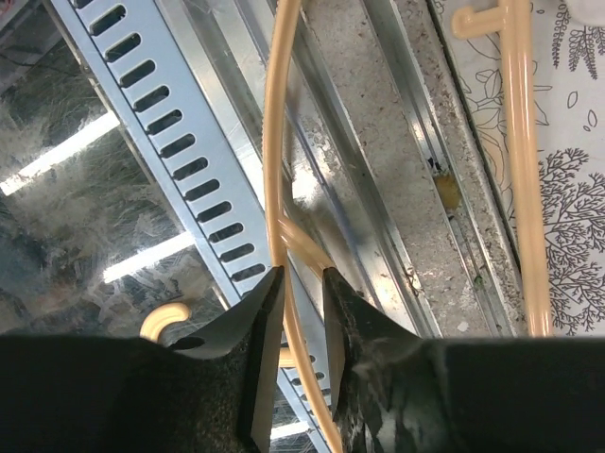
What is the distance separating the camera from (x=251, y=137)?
0.152 meters

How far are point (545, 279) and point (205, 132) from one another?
0.496ft

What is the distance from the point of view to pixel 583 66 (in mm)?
125

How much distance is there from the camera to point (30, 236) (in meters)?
0.189

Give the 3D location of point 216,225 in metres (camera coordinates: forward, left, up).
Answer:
(0.168, 0.040, 0.003)

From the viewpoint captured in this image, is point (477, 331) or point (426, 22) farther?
point (477, 331)

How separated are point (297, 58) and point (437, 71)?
0.052 meters

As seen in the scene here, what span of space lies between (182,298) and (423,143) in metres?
0.134

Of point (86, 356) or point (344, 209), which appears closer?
point (86, 356)

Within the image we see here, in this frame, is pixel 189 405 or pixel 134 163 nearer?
pixel 189 405

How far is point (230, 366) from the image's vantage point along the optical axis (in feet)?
0.138

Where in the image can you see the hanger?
(274, 142)

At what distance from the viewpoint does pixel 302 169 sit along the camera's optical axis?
0.153 metres

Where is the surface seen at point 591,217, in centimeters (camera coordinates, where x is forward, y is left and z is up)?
(14.1, -11.0, 0.5)

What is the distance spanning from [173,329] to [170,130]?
0.103 metres

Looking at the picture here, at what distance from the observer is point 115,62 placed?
151mm

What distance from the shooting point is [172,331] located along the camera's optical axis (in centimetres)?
19.4

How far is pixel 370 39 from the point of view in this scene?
0.436 feet
